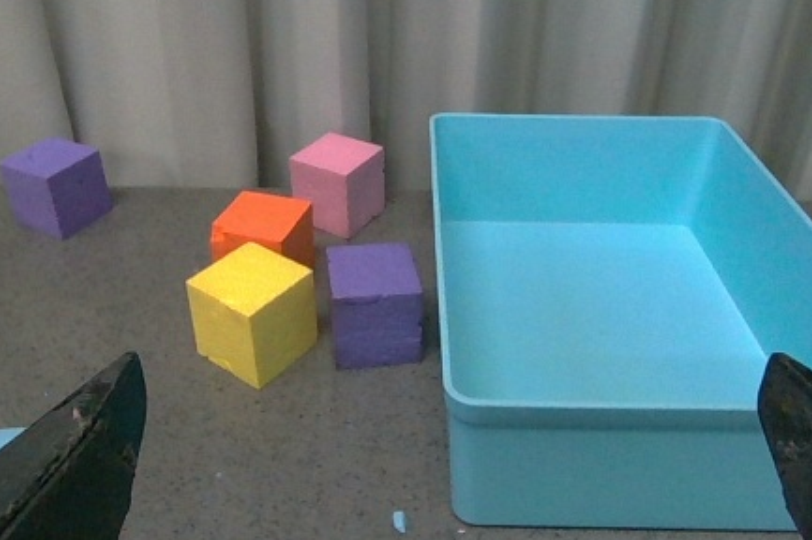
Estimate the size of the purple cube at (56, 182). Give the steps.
Physical size: about 8.9 cm
Opposite edges: (42, 140), (73, 233)
Size in pixels = sqrt((73 - 42)^2 + (233 - 140)^2) = 98 px
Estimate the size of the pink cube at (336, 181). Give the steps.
Physical size: about 9.1 cm
Opposite edges: (336, 134), (336, 233)
Size in pixels = 233 - 134 = 99 px
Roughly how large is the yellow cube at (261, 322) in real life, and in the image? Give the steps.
Physical size: about 8.5 cm
Opposite edges: (219, 259), (290, 365)
Size in pixels = sqrt((290 - 219)^2 + (365 - 259)^2) = 128 px
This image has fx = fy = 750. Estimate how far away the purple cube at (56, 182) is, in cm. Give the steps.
Distance = focal length * physical size / size in pixels = 750 * 8.9 / 98 = 68.1 cm
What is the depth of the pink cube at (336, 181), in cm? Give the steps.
Distance = focal length * physical size / size in pixels = 750 * 9.1 / 99 = 68.9 cm
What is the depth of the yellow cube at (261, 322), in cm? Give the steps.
Distance = focal length * physical size / size in pixels = 750 * 8.5 / 128 = 49.8 cm
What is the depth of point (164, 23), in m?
0.645
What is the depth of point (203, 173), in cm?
72.4
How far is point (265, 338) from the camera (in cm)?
47.4
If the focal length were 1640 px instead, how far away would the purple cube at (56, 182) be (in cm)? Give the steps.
Distance = focal length * physical size / size in pixels = 1640 * 8.9 / 98 = 148.9 cm
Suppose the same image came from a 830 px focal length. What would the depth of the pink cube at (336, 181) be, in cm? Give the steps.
Distance = focal length * physical size / size in pixels = 830 * 9.1 / 99 = 76.3 cm
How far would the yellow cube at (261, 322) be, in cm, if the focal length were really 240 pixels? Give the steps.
Distance = focal length * physical size / size in pixels = 240 * 8.5 / 128 = 15.9 cm
